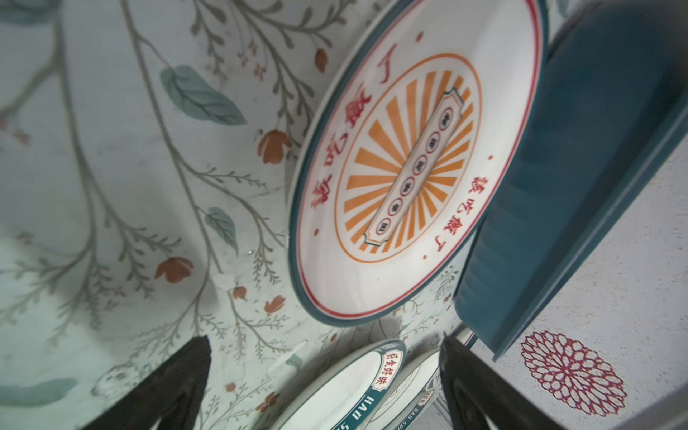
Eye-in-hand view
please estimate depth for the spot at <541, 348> 576 mm.
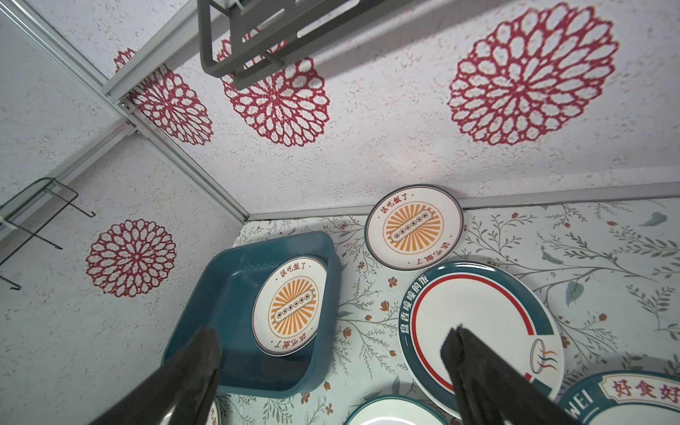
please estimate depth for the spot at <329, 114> 426 mm.
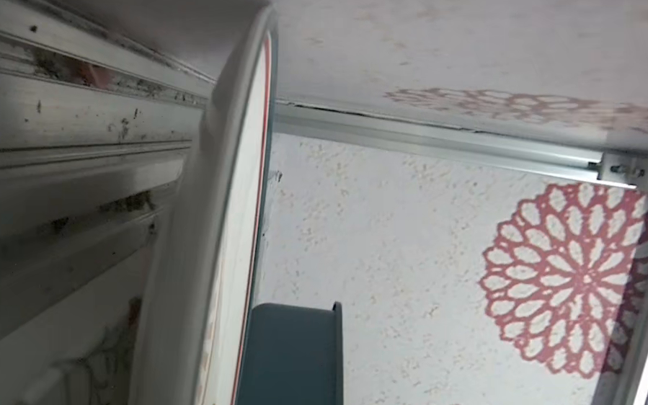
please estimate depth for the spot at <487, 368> 621 mm.
